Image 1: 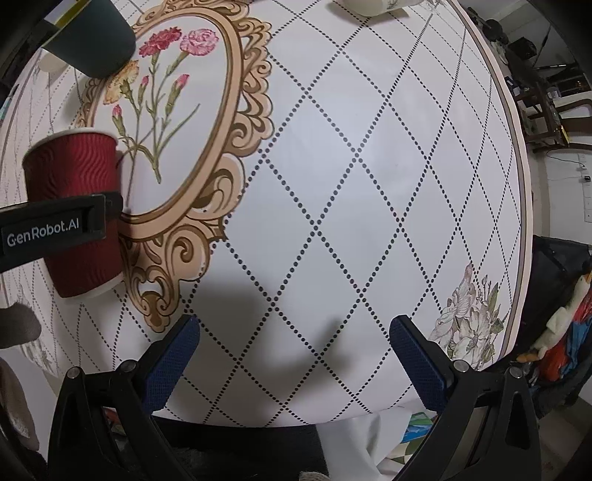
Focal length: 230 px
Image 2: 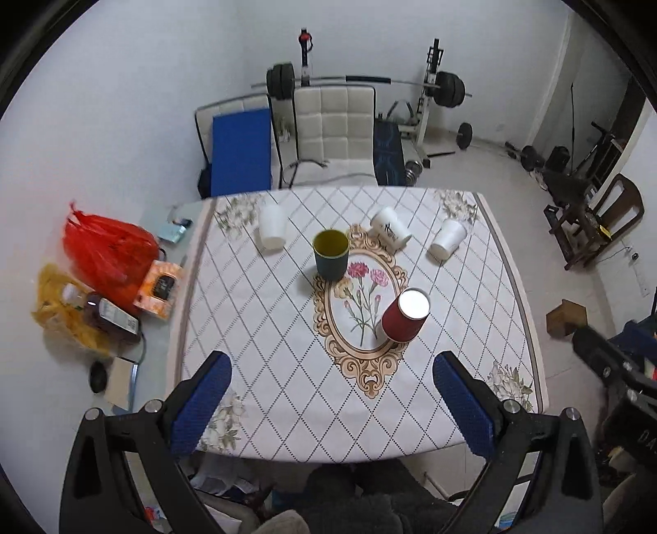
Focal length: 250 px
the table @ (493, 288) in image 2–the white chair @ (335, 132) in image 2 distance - 125.9 cm
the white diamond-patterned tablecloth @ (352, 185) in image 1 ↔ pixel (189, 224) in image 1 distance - 12.1 cm
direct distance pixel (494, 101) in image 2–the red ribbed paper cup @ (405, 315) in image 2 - 347.0 cm
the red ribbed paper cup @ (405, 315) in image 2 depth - 41.2 cm
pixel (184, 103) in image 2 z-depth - 88.6 cm
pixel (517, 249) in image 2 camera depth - 181.7 cm
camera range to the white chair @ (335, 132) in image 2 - 133.8 cm
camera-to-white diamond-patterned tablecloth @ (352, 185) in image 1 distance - 16.0 cm
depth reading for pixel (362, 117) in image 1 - 15.4 cm
